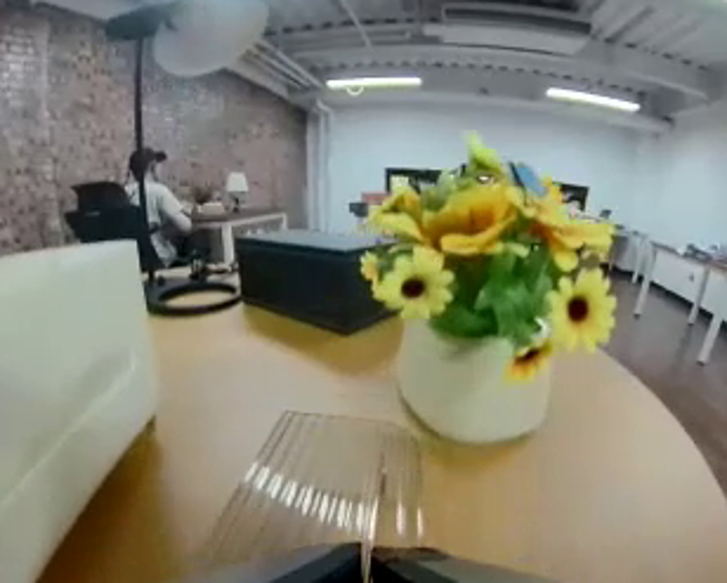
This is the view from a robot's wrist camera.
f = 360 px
Operator: Which is at less depth: pixel (652,230) or pixel (473,418)?
Robot: Pixel (473,418)
Operator: Which is at less depth: pixel (343,489) or pixel (367,67)?
Robot: Pixel (343,489)
Operator: distance from pixel (343,489) to pixel (473,418)?
Robot: 0.3 feet
Operator: For this image, determine the depth of pixel (621,272).
Robot: 15.1 feet
Operator: How far away from the viewer does pixel (407,69) sit?
Robot: 14.6 feet
Operator: Give me the depth of pixel (430,123).
Robot: 15.9 feet
Operator: Please estimate how far pixel (367,67) lies from pixel (407,69).
Robot: 1.7 feet
Operator: How far is pixel (621,272) from pixel (652,230)?
Robot: 2.6 feet
